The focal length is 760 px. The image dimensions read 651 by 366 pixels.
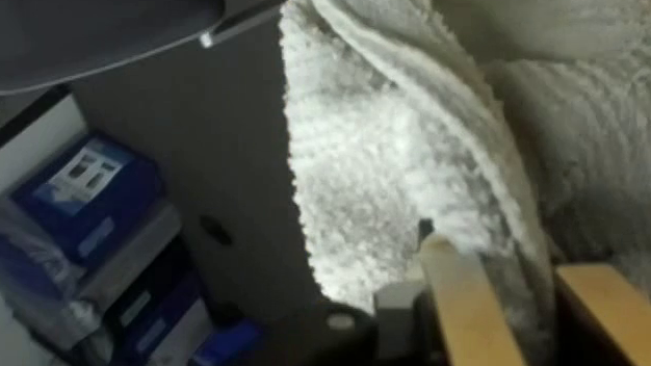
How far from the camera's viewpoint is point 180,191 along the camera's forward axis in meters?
3.623

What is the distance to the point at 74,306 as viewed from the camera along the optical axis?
134.09 inches

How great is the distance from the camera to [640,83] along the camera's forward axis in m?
0.138

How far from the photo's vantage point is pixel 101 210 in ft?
11.288

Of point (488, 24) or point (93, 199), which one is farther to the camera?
point (93, 199)

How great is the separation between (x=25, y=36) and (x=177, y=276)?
3.417 meters

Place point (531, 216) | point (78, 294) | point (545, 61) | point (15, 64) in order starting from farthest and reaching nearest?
point (78, 294) → point (15, 64) → point (545, 61) → point (531, 216)

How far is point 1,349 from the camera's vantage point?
12.455 ft

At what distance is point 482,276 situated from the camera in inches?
4.80

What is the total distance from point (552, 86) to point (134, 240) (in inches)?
143.97

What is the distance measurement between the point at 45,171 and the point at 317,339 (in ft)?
12.262

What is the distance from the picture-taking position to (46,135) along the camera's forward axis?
11.980 ft

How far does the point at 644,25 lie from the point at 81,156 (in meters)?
3.717

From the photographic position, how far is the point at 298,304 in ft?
11.924

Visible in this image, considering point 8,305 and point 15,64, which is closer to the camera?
point 15,64

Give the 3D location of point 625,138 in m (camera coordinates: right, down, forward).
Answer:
(0.055, -0.008, 0.137)

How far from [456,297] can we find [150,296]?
393.9cm

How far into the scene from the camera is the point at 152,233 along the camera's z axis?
3745 millimetres

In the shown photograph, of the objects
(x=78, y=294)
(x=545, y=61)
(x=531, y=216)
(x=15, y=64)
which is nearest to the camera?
(x=531, y=216)

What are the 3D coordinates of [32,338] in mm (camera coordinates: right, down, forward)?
(-1479, 786, 3916)

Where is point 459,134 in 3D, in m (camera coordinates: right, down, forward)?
(0.023, -0.008, 0.128)
